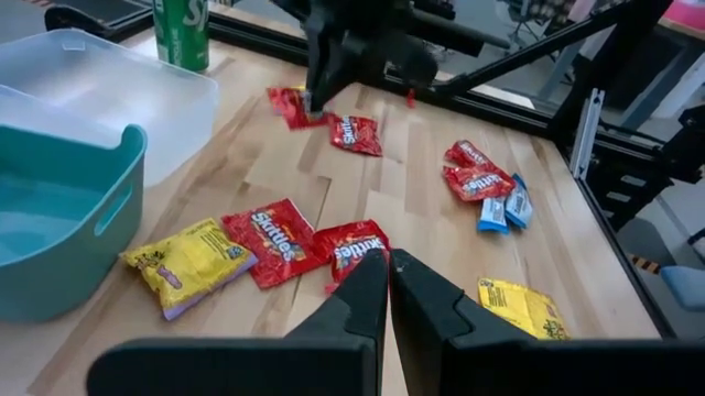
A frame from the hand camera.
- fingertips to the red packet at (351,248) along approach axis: 0.192m
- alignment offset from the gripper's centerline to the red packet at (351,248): 0.014m left / 0.094m down
